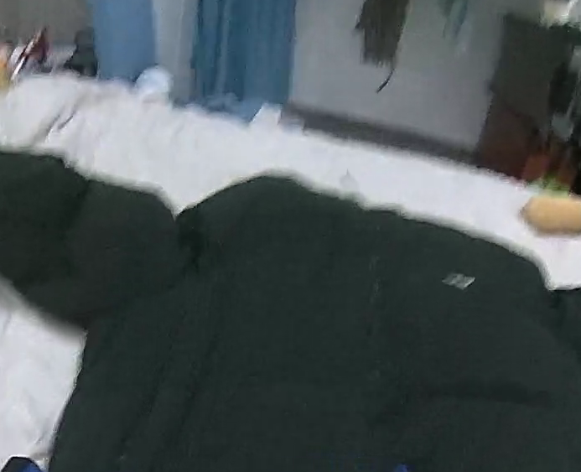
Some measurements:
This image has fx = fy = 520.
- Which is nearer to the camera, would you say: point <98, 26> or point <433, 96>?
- Point <98, 26>
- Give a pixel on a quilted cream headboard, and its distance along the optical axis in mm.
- No quilted cream headboard visible
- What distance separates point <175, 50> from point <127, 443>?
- 1722 millimeters
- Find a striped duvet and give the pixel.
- Not in view
